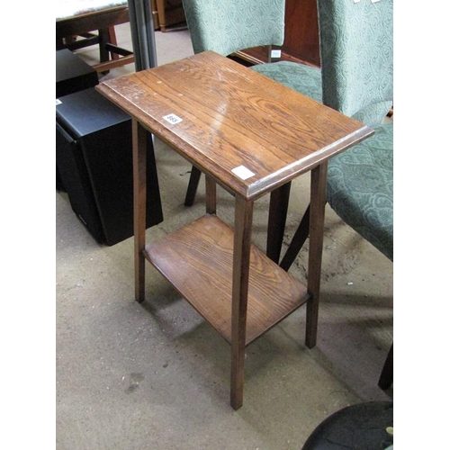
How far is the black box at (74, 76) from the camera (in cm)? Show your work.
Opposite edges: (64, 49), (64, 96)
Physical size ≈ 16.6 cm
Apparent size = 96 − 49 = 47 px
Focal length ≈ 430 px
Depth = focal length × physical size ÷ apparent size = 430 × 16.6 ÷ 47 = 151.9 cm
